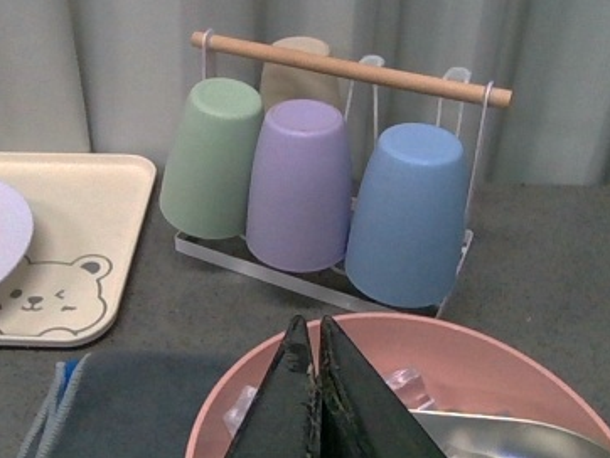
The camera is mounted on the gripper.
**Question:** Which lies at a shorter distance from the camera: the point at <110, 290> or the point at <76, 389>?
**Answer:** The point at <76, 389>.

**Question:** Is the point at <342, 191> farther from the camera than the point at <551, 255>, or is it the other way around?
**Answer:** The point at <551, 255>.

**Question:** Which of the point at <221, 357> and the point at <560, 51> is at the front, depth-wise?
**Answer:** The point at <221, 357>.

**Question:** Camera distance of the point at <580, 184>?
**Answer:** 28.3 inches.

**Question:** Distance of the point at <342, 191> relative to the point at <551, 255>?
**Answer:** 9.8 inches.

